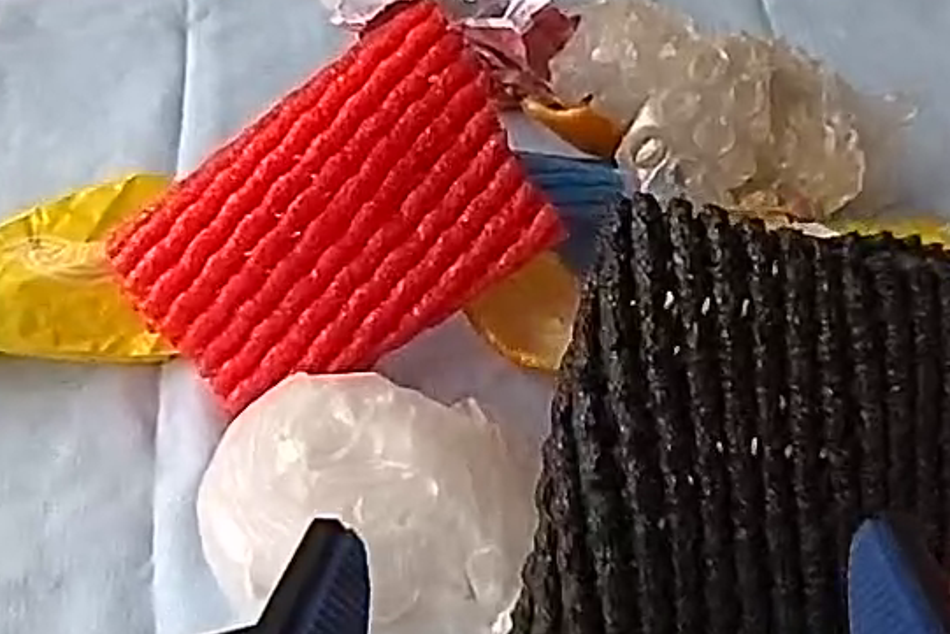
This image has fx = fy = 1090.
Which way, left or right, should you tell someone standing in front of the camera and facing it to turn so the yellow wrapper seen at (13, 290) is straight ahead?
right
Say the yellow wrapper is blown leftward. Does it drift toward the edge or the middle of the image?
the edge
